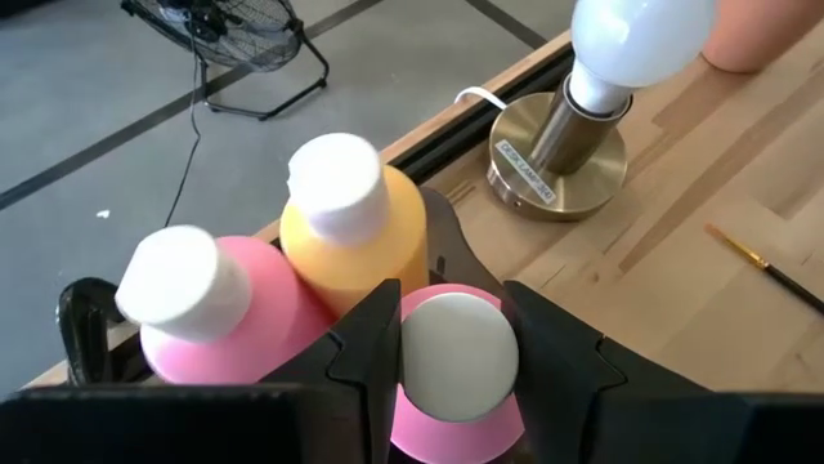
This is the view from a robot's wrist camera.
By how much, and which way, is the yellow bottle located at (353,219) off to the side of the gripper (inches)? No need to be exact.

1 inch left

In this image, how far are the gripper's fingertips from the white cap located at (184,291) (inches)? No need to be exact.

3 inches

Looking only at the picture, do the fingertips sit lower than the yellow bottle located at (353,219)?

yes

